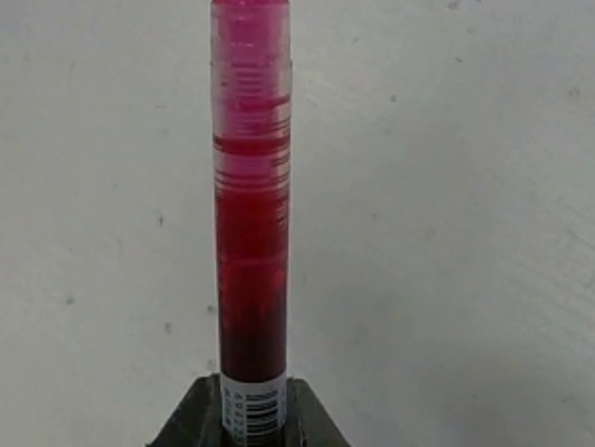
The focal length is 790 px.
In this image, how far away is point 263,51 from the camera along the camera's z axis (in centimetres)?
9.5

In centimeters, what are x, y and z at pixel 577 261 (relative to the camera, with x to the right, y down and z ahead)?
(7.2, 1.0, 20.5)

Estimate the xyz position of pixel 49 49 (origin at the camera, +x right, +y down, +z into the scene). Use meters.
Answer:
(-0.084, -0.059, 0.267)

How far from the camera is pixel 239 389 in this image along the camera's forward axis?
115 millimetres

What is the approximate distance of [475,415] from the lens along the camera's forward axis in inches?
8.10

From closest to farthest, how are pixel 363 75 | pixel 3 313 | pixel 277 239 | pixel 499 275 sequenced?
pixel 277 239, pixel 499 275, pixel 363 75, pixel 3 313

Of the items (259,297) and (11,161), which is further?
(11,161)

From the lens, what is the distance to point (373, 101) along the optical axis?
22.9 centimetres

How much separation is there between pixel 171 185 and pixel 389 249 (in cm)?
7.1

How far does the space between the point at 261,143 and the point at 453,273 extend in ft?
0.410

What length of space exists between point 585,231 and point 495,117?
3.9cm

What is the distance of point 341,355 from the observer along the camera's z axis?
0.718 ft

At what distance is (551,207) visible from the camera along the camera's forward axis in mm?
209

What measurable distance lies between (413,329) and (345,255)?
0.028 meters

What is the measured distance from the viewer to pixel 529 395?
0.203 m

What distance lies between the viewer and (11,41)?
27.3 cm

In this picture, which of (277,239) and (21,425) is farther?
(21,425)

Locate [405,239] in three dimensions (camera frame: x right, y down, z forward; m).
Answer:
(0.029, 0.005, 0.219)

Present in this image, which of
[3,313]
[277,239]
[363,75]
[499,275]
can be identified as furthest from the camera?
[3,313]

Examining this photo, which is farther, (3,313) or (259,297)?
(3,313)

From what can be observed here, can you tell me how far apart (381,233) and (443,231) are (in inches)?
0.67

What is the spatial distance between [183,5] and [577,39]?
119 mm

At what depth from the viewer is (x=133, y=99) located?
0.253 m
